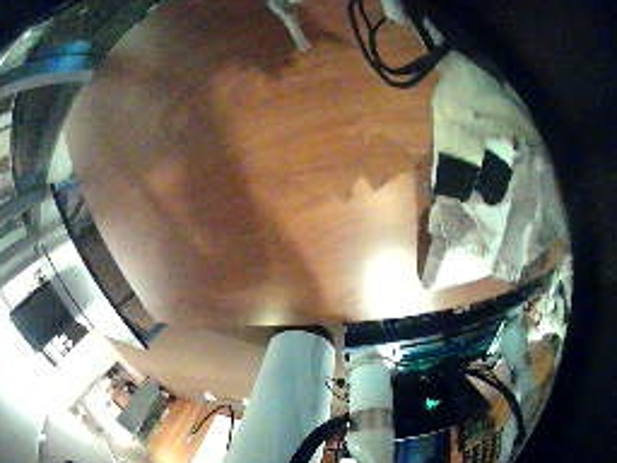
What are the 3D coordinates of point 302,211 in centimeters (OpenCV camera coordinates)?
(-0.6, -2.4, 21.9)

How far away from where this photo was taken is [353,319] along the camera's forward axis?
0.265 meters

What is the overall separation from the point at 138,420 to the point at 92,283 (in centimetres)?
531.8

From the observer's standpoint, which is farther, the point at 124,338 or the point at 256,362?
the point at 256,362

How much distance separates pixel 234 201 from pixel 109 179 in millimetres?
278

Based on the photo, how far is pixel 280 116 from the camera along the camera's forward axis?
186 millimetres

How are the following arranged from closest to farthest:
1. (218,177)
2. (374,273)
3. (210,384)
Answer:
(218,177), (374,273), (210,384)

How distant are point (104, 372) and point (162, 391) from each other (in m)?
2.642

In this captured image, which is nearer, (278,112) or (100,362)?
(278,112)

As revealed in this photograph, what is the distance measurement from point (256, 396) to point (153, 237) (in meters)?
0.996

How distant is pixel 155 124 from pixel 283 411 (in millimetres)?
1087

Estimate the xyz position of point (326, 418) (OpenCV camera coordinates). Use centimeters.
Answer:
(18.0, 93.4, 64.3)

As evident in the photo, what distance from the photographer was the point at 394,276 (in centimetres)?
23.7

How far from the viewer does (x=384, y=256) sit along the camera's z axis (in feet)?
0.754

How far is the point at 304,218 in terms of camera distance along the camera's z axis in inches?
8.72

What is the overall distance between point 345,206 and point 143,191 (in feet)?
0.998

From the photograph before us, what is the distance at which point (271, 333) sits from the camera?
1.298m

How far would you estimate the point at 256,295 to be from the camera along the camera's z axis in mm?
265

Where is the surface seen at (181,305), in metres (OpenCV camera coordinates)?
(-0.262, 0.150, 0.294)

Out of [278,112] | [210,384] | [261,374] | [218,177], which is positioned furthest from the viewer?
[210,384]

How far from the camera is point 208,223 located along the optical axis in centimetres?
23.0

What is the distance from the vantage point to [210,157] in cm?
20.2

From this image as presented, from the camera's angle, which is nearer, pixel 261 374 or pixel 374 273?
pixel 374 273
